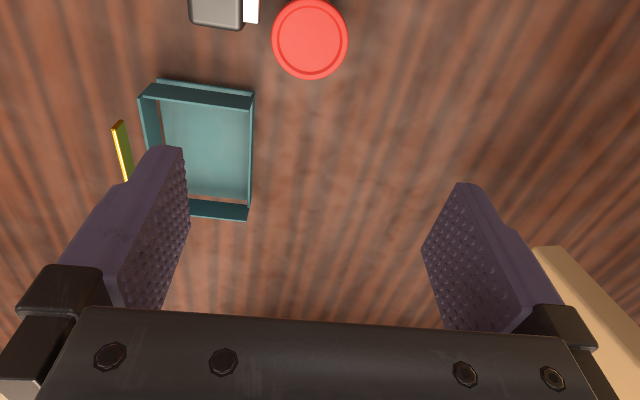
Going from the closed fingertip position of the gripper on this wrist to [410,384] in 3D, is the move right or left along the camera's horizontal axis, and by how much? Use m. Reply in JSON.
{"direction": "right", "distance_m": 0.017}

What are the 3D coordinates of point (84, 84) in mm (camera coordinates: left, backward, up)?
(246, -362, 121)

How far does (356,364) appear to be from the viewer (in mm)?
61

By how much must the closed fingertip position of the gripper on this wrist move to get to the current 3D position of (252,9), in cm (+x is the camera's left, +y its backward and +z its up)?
(5.4, -15.0, 15.6)

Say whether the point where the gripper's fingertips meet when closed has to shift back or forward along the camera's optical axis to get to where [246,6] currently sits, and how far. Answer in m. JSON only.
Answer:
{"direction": "forward", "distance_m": 0.148}

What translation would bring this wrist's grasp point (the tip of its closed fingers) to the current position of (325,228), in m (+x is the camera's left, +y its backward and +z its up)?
(-0.009, -0.369, -0.039)

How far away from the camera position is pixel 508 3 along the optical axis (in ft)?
1.030

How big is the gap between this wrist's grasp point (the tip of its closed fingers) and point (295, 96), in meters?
0.266

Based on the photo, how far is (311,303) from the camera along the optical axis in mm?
623

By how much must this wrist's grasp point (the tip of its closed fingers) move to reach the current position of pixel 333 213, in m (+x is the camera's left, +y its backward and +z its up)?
(-0.020, -0.350, -0.017)

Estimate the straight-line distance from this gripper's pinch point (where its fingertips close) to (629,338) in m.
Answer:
0.234

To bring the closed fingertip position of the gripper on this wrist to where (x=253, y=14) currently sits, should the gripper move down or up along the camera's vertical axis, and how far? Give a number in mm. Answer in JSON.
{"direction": "up", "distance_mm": 153}

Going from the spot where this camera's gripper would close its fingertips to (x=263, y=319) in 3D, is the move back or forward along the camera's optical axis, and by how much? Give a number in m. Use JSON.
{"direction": "back", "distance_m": 0.066}

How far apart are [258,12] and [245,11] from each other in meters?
0.010

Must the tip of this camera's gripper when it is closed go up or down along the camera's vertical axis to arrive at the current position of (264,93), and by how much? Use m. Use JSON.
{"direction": "up", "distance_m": 0.115}

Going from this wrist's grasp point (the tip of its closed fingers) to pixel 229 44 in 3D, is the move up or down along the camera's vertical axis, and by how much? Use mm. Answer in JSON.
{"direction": "up", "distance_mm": 153}

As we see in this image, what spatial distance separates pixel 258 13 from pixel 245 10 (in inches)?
0.41

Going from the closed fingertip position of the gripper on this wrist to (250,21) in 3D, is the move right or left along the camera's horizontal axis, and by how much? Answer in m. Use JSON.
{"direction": "left", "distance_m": 0.057}

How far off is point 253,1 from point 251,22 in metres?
0.016

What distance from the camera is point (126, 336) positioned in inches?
2.30
